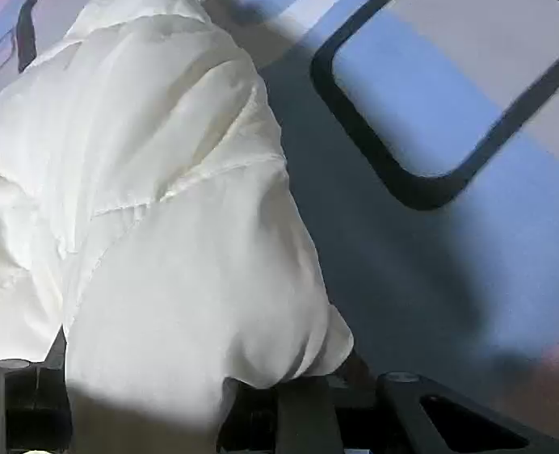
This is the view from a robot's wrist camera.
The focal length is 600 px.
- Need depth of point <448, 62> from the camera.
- Around 22.8 centimeters.
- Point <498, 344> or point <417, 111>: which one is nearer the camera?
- Point <498, 344>.
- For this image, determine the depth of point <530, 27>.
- Around 21.1 centimeters.
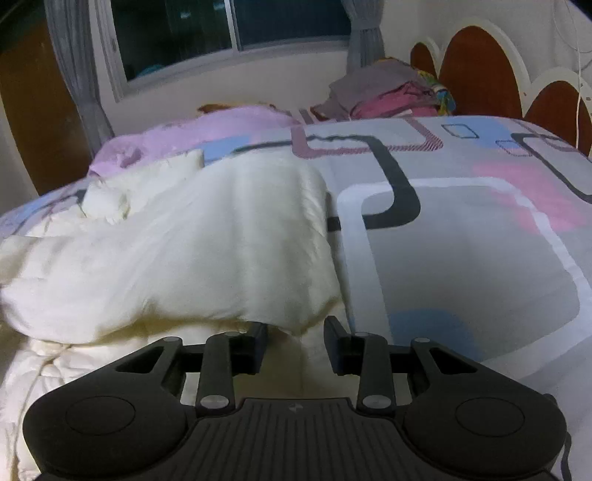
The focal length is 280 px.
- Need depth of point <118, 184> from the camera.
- Around 35.4 centimeters.
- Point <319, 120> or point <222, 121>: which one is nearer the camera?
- Point <222, 121>.
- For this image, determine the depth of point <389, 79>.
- Around 109.8 centimeters.
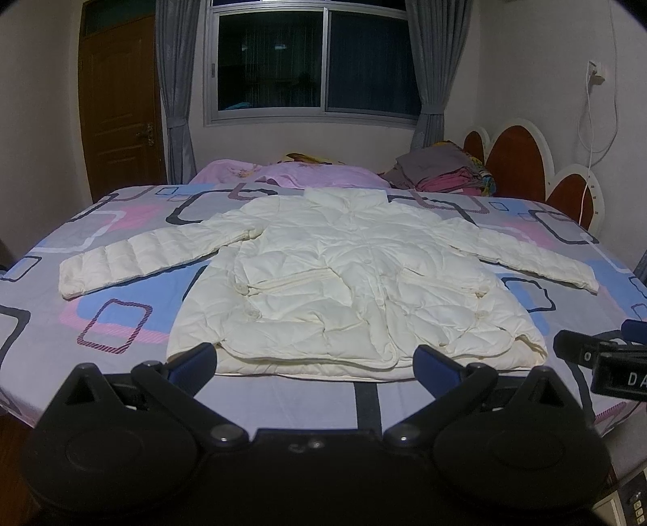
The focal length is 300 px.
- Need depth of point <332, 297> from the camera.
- Around 46.9 centimeters.
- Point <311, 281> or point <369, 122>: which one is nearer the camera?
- Point <311, 281>.
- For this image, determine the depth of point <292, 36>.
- Around 171.2 centimeters.
